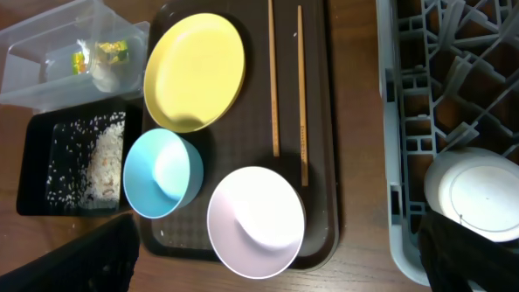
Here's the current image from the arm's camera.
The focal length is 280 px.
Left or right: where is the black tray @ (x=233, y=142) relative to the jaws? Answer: left
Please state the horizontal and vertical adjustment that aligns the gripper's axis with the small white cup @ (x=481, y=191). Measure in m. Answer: 0.139 to the right and 0.042 down
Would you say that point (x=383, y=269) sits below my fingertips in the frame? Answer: yes
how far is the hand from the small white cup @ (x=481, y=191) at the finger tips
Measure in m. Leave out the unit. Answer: 0.168
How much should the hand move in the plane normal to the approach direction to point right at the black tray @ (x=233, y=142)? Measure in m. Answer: 0.055 to the left and 0.103 down
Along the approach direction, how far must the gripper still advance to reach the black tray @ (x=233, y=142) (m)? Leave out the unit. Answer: 0.277
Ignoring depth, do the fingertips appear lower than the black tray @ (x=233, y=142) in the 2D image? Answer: yes
